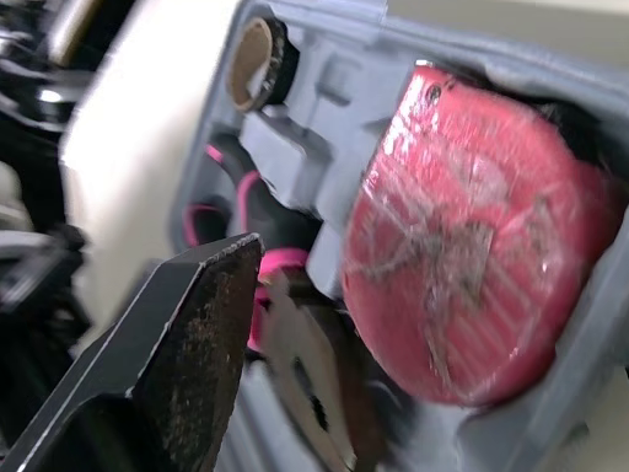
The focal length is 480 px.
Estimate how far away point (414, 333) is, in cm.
9.3
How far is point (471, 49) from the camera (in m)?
0.109
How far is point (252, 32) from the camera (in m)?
0.175
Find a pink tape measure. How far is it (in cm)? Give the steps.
Pixel: (478, 256)
Opposite edges: (404, 390), (533, 111)
Size in the image = √((533 - 404)² + (390 - 111)²) = 307 px
True size ≈ 5.8 cm
Depth = focal length × true size / size in the image = 480 × 5.8 / 307 = 9.1 cm
